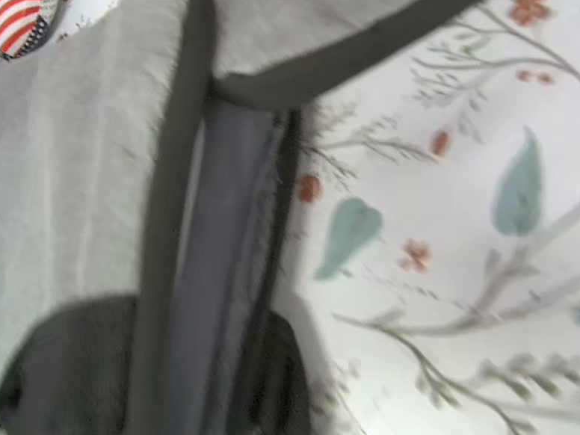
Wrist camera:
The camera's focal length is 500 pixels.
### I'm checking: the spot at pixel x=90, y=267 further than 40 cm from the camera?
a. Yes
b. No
b. No

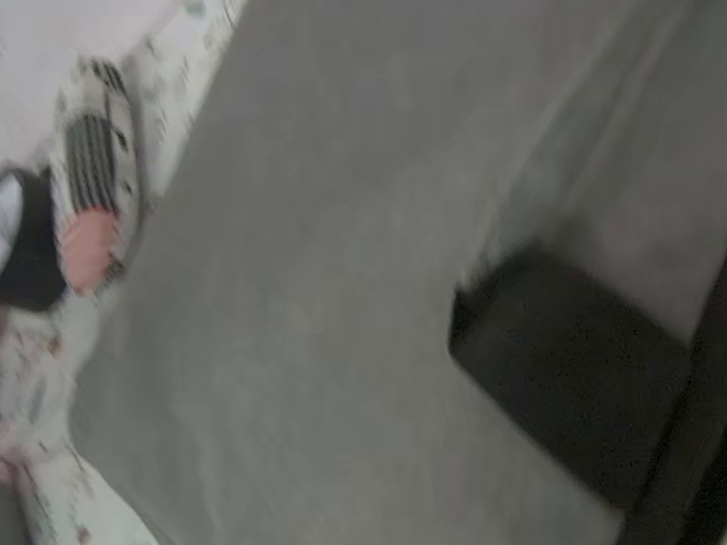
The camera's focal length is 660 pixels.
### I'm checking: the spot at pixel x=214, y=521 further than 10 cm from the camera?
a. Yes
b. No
a. Yes

